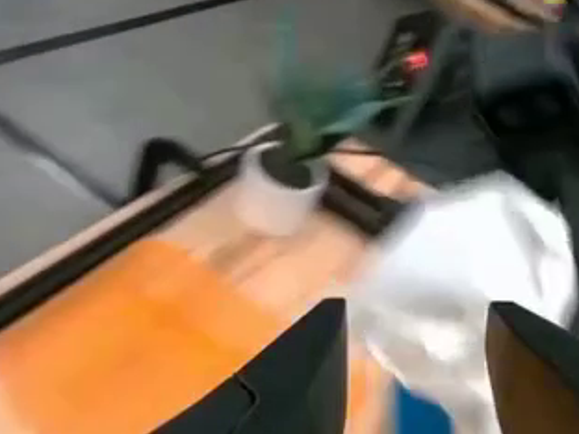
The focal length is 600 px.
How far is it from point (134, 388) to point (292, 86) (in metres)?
0.330

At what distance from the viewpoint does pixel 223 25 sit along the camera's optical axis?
117.70 inches

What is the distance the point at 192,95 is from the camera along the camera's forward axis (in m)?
2.457

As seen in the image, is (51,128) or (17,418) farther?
(51,128)

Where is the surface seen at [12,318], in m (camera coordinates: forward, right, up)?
(0.559, -0.240, -0.089)

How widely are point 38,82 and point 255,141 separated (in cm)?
165.7

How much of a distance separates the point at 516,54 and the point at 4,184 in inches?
71.54

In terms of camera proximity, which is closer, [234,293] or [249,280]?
[234,293]

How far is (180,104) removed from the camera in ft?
7.843

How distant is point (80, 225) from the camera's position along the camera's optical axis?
5.895 feet

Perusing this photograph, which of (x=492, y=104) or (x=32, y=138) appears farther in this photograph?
(x=32, y=138)

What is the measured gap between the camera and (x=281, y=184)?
0.716 meters

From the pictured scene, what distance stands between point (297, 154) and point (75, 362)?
0.317 m

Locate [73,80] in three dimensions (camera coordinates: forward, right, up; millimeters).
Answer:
(2297, -771, 494)

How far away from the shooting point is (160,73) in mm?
2509

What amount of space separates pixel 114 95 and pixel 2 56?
390mm

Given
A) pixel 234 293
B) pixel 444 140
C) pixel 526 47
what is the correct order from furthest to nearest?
pixel 444 140, pixel 234 293, pixel 526 47

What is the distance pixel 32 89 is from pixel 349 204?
170.8cm

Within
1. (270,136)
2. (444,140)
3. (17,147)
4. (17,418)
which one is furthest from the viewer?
(444,140)

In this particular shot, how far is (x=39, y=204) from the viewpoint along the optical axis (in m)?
1.815

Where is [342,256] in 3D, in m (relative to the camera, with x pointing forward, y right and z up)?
(0.763, 0.069, -0.051)

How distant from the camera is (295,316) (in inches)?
26.24

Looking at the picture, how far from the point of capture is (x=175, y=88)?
246.3 cm
